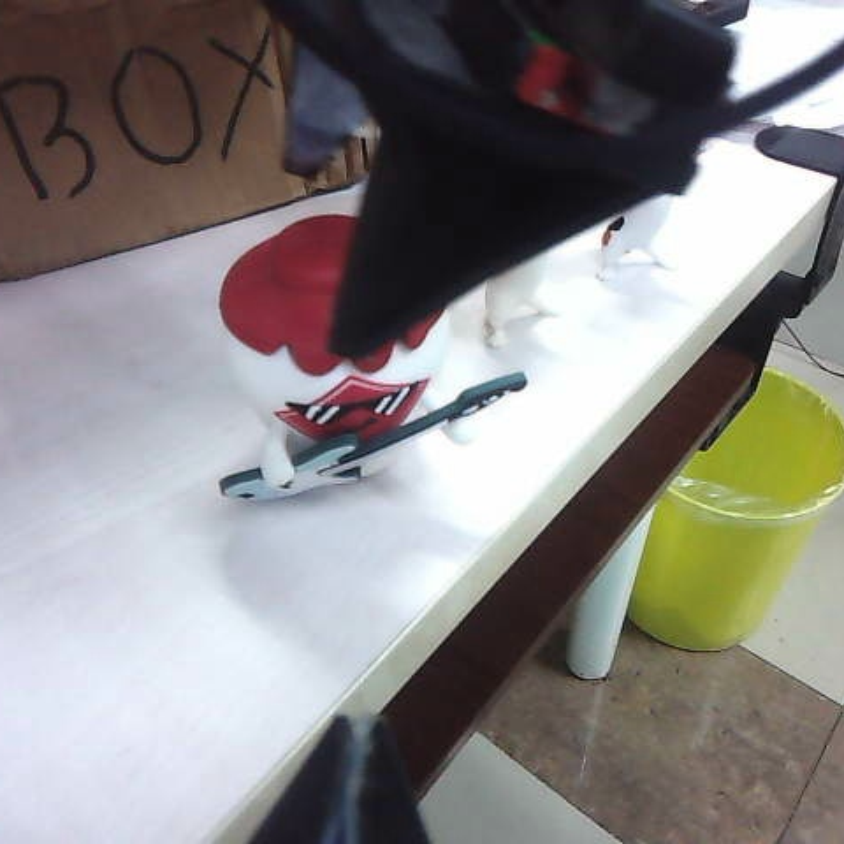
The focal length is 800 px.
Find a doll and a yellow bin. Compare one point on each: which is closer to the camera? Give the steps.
Doll: pixel (329, 378), depth ~ 20.4 cm
Yellow bin: pixel (742, 510), depth ~ 83.8 cm
Compare the depths: 20.4 < 83.8
Closer: doll
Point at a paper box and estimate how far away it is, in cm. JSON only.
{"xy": [92, 141], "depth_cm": 32.0}
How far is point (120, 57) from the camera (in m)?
0.308
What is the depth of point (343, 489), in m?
0.246
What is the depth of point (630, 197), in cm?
13.9
